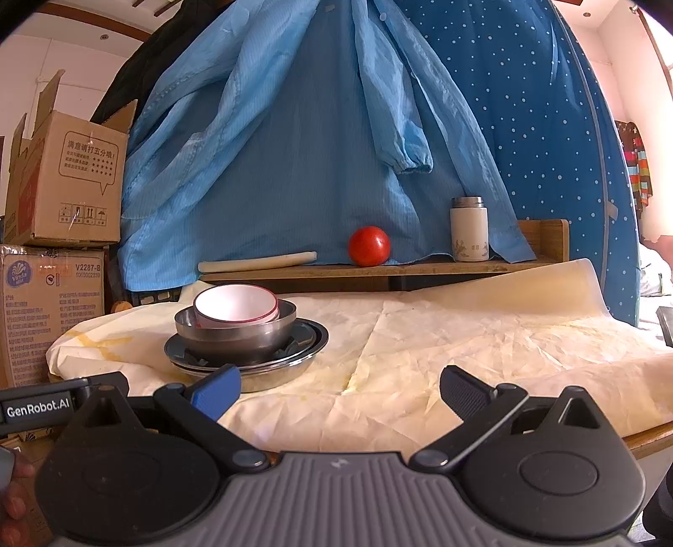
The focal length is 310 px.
If the photo were rotated 360 degrees, which side would the white bowl near (225, 304) end up on, left or right?

left

To push the cream cloth near (541, 329) off the farther of the photo's left and right edges, which side of it do I poke, right or left?

right

